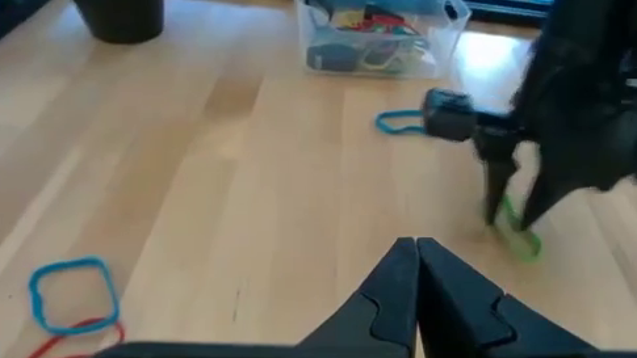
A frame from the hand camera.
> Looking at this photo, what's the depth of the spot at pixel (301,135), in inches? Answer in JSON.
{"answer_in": 16.8}
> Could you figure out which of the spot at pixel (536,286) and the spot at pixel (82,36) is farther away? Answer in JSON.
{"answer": "spot at pixel (82,36)"}
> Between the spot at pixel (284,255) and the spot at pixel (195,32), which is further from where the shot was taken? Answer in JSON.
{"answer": "spot at pixel (195,32)"}
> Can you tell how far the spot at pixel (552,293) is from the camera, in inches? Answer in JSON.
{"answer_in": 12.4}
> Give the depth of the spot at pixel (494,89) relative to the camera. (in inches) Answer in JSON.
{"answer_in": 20.3}
